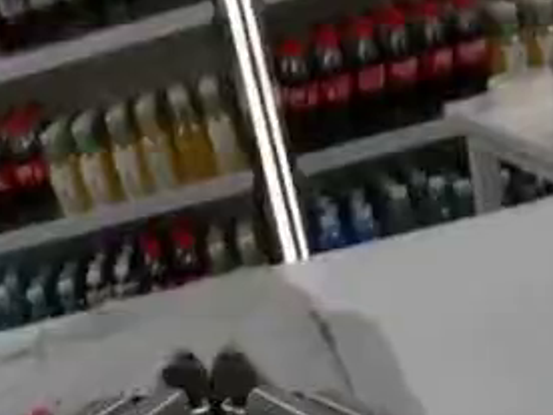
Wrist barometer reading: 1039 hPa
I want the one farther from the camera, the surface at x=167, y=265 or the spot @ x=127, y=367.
the surface at x=167, y=265

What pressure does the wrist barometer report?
1039 hPa

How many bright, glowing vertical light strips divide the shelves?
Two, side by side

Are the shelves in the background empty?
No, they are stocked with rows of bottles.

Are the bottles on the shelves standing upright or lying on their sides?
The bottles are standing upright.

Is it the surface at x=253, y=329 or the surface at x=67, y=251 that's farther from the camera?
the surface at x=67, y=251

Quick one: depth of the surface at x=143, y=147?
55.0 inches

